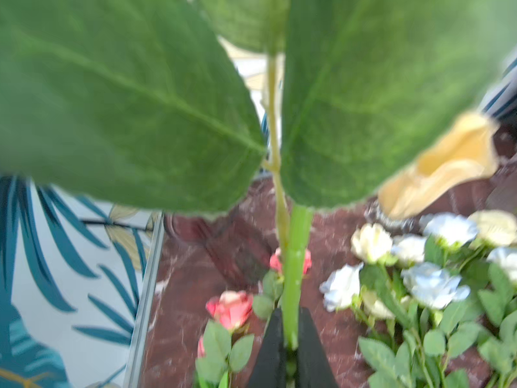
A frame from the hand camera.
What's the range from the camera to the pink flower at [228, 307], in cm? Roughly 36.4 centimeters.
Can you estimate how wide the pink flower at [228, 307] actually is, in cm? Roughly 5.9 centimeters.
